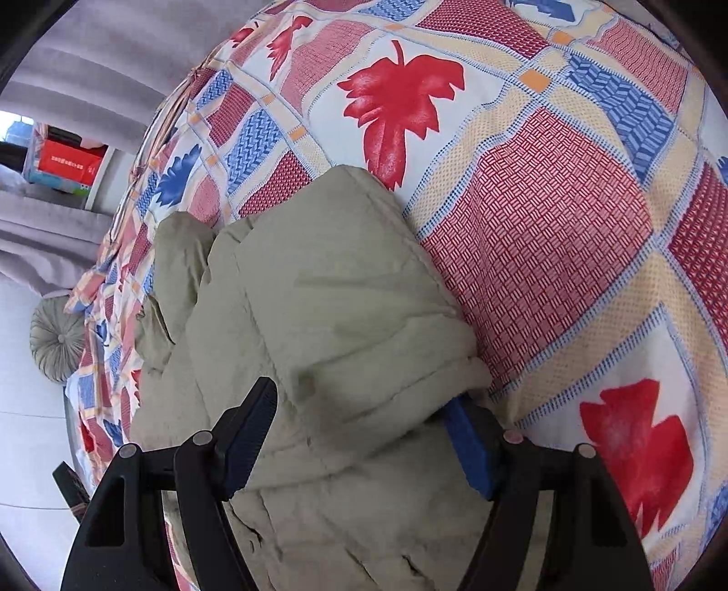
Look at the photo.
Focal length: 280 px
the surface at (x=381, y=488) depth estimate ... 11.9 centimetres
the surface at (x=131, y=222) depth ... 49.4 centimetres
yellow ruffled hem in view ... no
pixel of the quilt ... (x=546, y=218)
